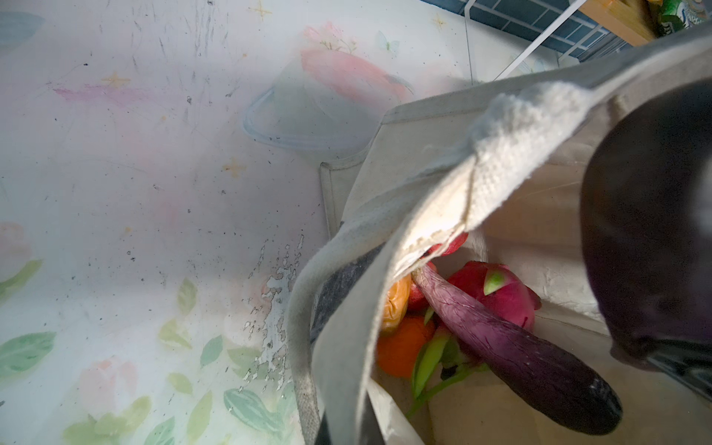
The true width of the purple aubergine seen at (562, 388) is 3.4 centimetres.
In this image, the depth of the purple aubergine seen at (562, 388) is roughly 13.7 centimetres.
